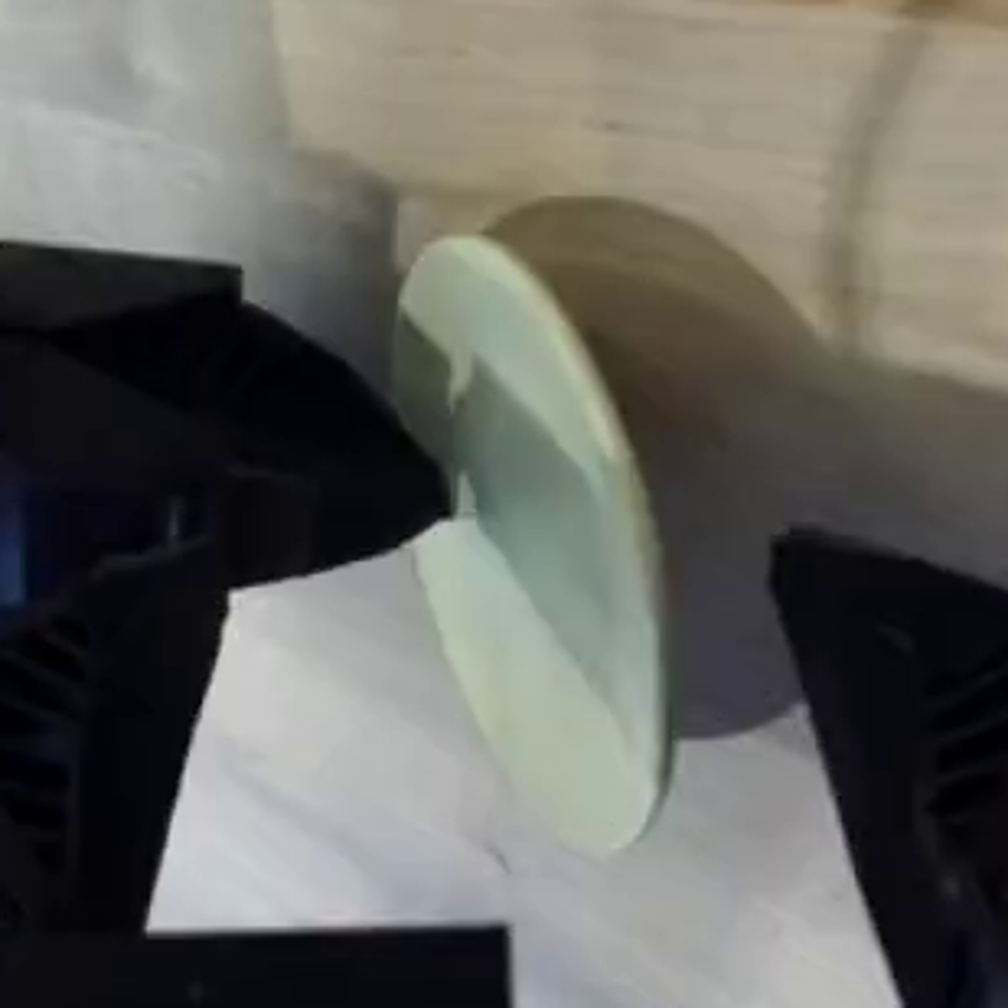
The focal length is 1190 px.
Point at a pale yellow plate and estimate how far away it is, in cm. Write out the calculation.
Location: (536, 565)
Endpoints: (493, 243), (579, 847)
Span in the image = √((579 - 493)² + (847 - 243)²) = 610 px
Physical span ≈ 11.1 cm
Depth = focal length × physical span / span in the image = 1190 × 11.1 / 610 = 21.7 cm
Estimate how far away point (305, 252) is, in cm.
26.9
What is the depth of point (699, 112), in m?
0.197
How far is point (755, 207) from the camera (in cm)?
19.7
